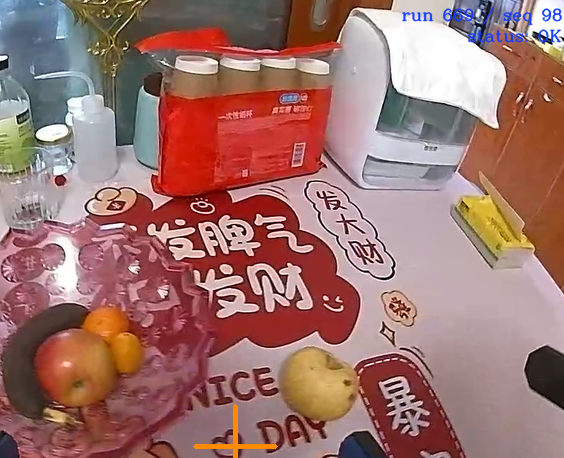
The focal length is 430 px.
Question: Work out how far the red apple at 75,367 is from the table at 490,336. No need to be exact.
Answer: ~21 inches

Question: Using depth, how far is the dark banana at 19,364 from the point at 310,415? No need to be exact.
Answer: ~10 inches

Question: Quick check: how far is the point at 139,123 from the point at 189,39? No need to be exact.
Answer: ~7 inches

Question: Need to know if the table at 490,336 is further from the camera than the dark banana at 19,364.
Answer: yes

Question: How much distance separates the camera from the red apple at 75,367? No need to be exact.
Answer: ~12 inches

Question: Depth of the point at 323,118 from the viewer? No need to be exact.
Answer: ~26 inches

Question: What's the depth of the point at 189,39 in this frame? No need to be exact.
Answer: ~20 inches

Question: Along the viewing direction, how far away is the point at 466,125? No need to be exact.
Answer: ~29 inches

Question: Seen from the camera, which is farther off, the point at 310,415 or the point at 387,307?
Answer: the point at 387,307

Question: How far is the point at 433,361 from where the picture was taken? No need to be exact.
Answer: ~19 inches

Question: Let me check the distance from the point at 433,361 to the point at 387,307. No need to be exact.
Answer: ~4 inches

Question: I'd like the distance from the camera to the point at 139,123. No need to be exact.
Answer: ~24 inches

